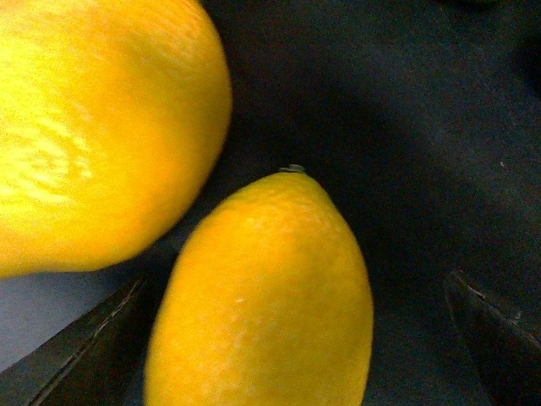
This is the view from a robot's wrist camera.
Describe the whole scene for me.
Two smooth, rounded yellow objects that look like fruit are seen close up against a dark background. One fills the upper left corner, and the other, more orange one is at the bottom near the middle with a small dark spot at its tip. Dark gripper jaws show at the left and right edges.

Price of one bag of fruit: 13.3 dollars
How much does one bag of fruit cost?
13.3 dollars

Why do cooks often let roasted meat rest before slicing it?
Resting helps the meat keep more of its juices when it is cut.

Say the depth of pixel <324, 128>. Reply in plain English.
It's roughly 13.8 centimeters from the lens.

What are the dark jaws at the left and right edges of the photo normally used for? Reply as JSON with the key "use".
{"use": "gripping and picking up objects"}

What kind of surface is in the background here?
A dark, plain surface

How much distance separates the camera from pixel <292, 345>? Reply in plain English.
Close to 6.6 centimeters.

Relative to the camera, is pixel <112, 209> nearer than pixel <498, 259>? Answer yes or no.
Yes

Camera-wise, the bigger yellow-orange fruit located at <92, 126> or the point located at <423, 119>, which is closer? Reply in plain English.
The bigger yellow-orange fruit is nearer the lens.

